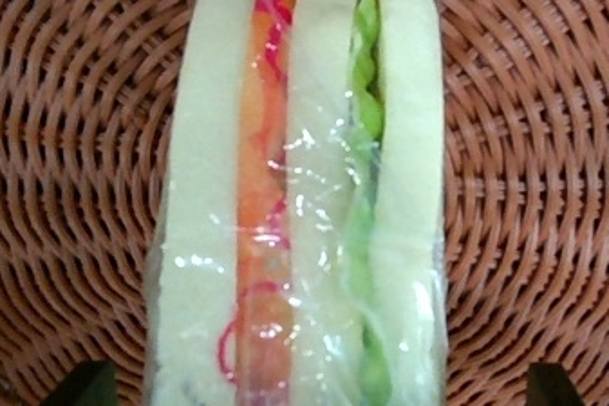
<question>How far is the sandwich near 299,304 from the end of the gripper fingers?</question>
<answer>5.4 centimeters</answer>
